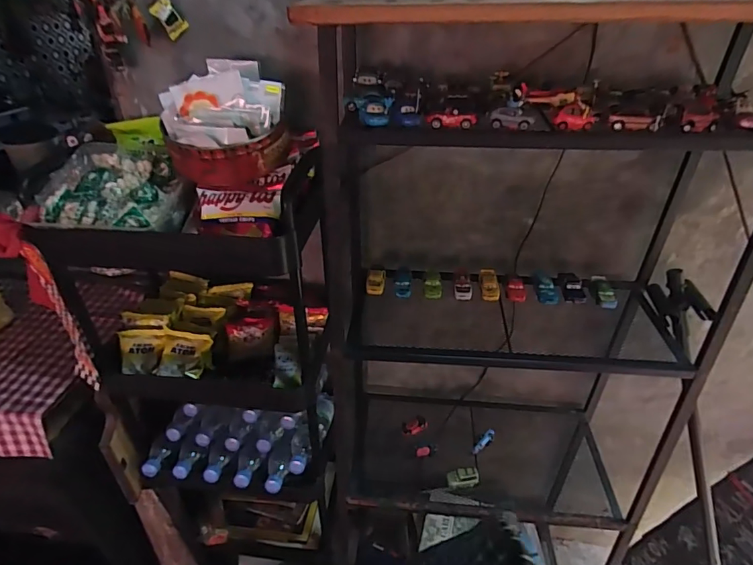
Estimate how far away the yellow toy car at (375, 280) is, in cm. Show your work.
Endpoints: (375, 269), (375, 295)
Real span ≈ 5.1 cm
Span in pixels = 295 − 269 = 26 px
Focal length ≈ 440 px
Distance from the camera = focal length × real span ÷ span in pixels = 440 × 5.1 ÷ 26 = 86.3 cm
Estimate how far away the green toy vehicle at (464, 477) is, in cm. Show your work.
Endpoints: (446, 479), (479, 475)
Real span ≈ 6.9 cm
Span in pixels = √((479 − 446)² + (479 − 475)²) = 33 px
Distance from the camera = focal length × real span ÷ span in pixels = 440 × 6.9 ÷ 33 = 92.0 cm
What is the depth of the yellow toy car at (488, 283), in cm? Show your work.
Endpoints: (487, 269), (492, 301)
Real span ≈ 6.3 cm
Span in pixels = √((492 − 487)² + (301 − 269)²) = 32 px
Distance from the camera = focal length × real span ÷ span in pixels = 440 × 6.3 ÷ 32 = 86.6 cm
